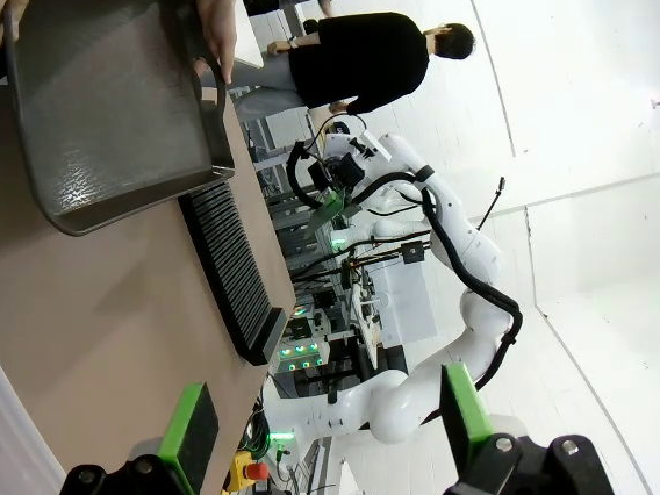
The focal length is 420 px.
Query: Is the spot at pixel <581, 353> further back in the scene than the spot at pixel <581, 300>?
Result: nope
Query: Is the spot at pixel <388, 107> further back in the scene than the spot at pixel <647, 483>?
Result: yep
Query: Is the spot at pixel <192, 438> further back in the scene than the spot at pixel <264, 127>?
Result: nope
Query: Say the depth of the spot at pixel <535, 156>. I need it in m. Roughly is fine.
Result: 3.8 meters
